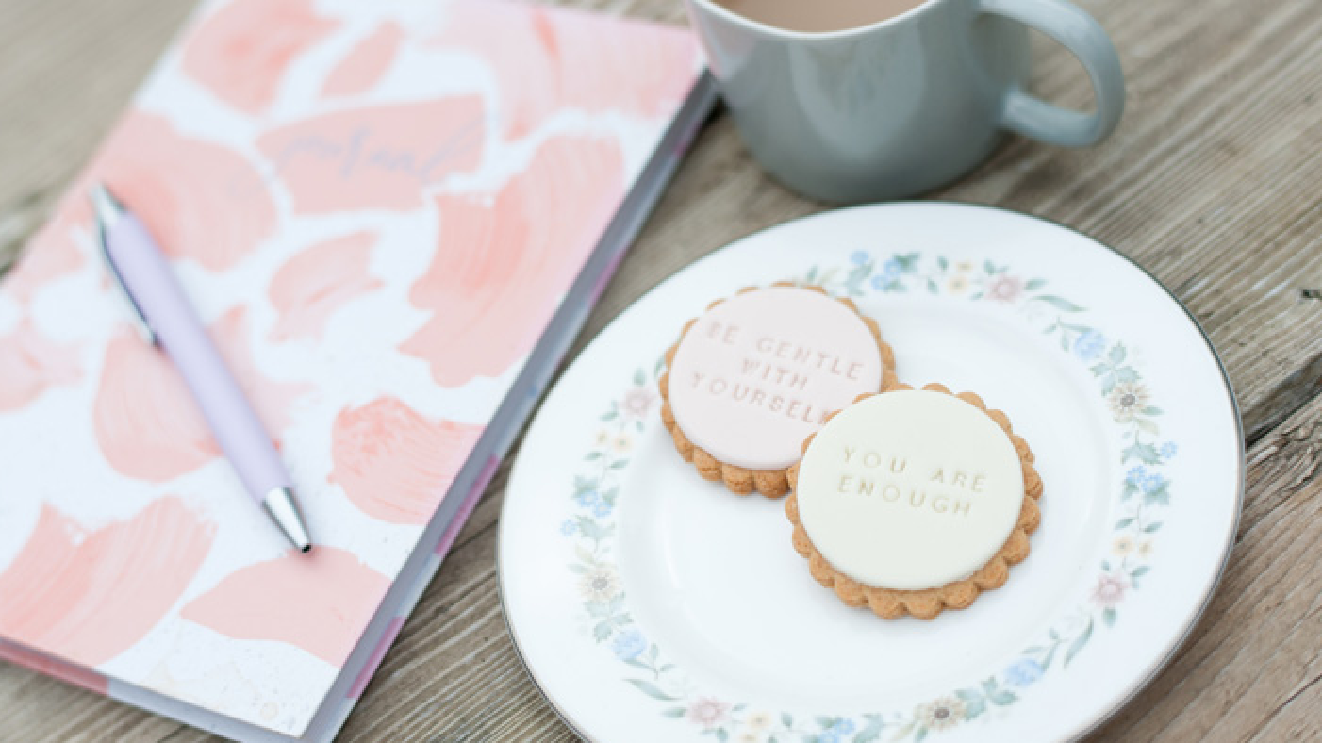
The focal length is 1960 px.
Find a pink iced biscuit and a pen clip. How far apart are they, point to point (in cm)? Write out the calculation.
Pink iced biscuit: at (766, 381), depth ≈ 43.4 cm
Pen clip: at (104, 221), depth ≈ 51.8 cm
Difference in the image plane ≈ 16.9 cm
Depth difference = 51.8 - 43.4 = 8.4 cm
Total distance = √(difference in the image plane² + depth difference²) = √(16.9² + 8.4²) = 18.9 cm
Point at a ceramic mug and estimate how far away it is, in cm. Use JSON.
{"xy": [892, 63], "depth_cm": 44.0}
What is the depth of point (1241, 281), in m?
0.444
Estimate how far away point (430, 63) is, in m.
0.536
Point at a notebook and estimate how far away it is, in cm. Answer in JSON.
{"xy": [332, 317], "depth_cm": 49.4}
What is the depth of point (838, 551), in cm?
40.6
